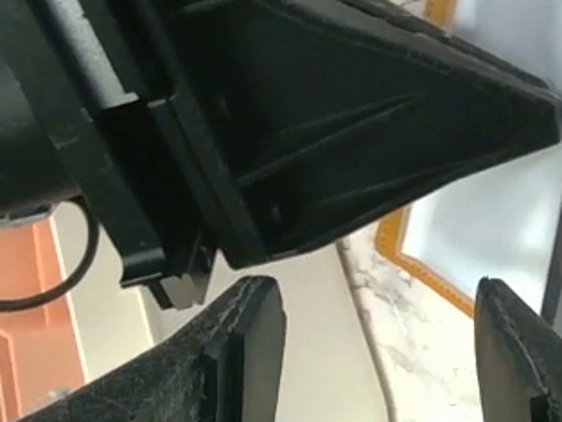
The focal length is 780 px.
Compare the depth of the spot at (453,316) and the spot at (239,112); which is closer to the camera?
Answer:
The spot at (239,112).
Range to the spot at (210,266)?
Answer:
Approximately 18.3 cm.
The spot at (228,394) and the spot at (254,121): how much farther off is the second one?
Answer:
Approximately 6.7 cm.
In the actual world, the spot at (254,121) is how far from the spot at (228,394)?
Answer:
Approximately 8.1 cm.
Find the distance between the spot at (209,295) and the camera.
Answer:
Approximately 26.0 cm.
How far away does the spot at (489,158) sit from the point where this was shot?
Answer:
Approximately 18.5 cm.
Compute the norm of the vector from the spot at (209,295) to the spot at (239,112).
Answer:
Approximately 9.8 cm.
